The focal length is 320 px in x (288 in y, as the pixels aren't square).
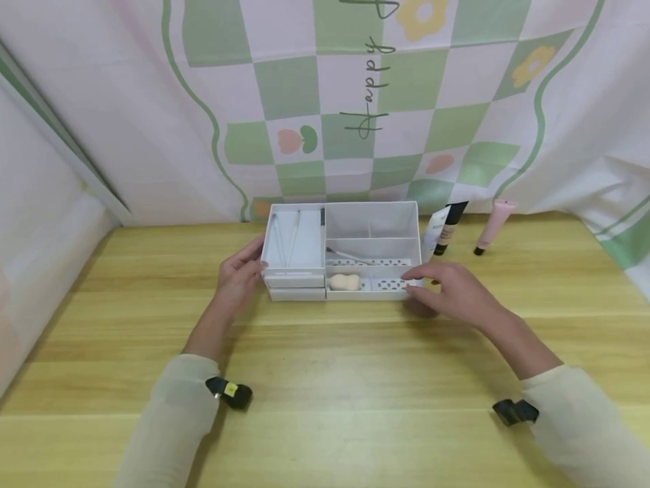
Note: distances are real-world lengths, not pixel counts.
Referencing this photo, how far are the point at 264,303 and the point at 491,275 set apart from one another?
411 mm

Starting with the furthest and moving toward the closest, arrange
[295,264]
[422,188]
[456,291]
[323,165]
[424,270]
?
[422,188] → [323,165] → [295,264] → [424,270] → [456,291]

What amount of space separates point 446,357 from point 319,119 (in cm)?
44.0

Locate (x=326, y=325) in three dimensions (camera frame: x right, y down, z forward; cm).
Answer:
(0.3, 14.7, 52.6)

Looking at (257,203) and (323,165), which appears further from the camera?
(257,203)

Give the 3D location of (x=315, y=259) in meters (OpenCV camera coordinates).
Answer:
(-0.016, 0.028, 0.513)

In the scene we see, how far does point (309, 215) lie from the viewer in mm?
582

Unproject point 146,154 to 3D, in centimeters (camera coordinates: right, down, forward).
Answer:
(-30.2, -16.9, 54.5)

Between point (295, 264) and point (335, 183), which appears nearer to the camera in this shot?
point (295, 264)

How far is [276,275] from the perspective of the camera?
494mm

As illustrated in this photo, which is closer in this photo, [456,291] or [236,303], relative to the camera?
[456,291]

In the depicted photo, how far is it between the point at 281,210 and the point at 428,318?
1.060 ft

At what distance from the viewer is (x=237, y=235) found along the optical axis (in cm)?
70.5

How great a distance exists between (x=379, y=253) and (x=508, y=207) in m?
0.230

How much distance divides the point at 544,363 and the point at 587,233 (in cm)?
42.9

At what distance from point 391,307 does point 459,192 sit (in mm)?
277

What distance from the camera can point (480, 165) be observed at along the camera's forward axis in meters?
0.579

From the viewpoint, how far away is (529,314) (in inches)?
20.65

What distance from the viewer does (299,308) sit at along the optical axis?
21.82 inches

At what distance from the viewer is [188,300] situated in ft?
1.848

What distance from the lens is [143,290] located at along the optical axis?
0.582 metres

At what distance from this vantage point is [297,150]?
0.538 meters

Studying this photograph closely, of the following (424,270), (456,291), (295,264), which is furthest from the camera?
(295,264)
